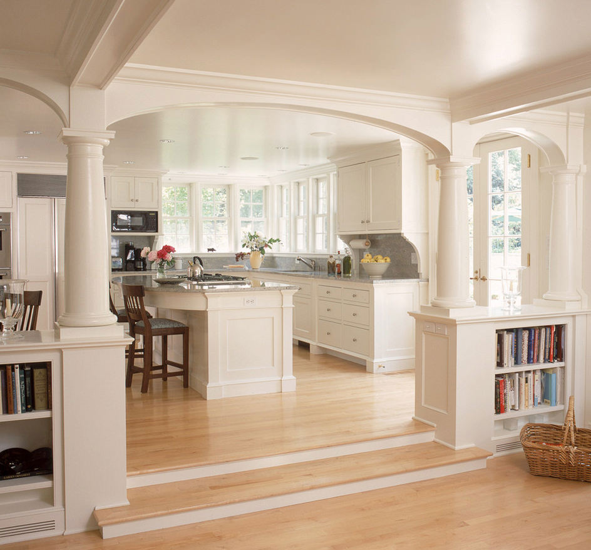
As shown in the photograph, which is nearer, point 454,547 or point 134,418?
point 454,547

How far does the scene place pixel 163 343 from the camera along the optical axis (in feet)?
18.6

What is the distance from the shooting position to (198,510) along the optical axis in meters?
3.26

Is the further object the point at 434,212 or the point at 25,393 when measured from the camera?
the point at 434,212

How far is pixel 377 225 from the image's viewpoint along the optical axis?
668 cm

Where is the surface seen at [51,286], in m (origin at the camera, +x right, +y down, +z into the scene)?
(-3.26, 0.15, 7.95)

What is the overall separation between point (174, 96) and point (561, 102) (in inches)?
99.2

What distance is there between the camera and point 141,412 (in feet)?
15.7

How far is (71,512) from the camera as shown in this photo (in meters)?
3.19

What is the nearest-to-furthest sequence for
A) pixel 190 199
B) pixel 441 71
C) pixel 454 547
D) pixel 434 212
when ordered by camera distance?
pixel 454 547, pixel 441 71, pixel 434 212, pixel 190 199

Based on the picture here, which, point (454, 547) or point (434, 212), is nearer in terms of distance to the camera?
point (454, 547)

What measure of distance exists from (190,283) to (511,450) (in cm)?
333

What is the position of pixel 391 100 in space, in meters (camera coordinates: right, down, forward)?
(0.68, -1.24, 4.22)

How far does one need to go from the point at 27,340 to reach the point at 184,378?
2.49 metres

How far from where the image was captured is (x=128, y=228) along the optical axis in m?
8.77

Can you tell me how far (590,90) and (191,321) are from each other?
3.80 meters

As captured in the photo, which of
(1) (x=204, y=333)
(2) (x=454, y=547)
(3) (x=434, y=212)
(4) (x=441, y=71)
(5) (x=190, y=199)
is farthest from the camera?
(5) (x=190, y=199)

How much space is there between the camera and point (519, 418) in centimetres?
458

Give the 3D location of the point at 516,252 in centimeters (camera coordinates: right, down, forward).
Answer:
(201, -21, 543)

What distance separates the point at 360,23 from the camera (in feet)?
9.53

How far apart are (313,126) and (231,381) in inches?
95.5

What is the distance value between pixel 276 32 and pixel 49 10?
106 centimetres

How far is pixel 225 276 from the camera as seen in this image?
269 inches
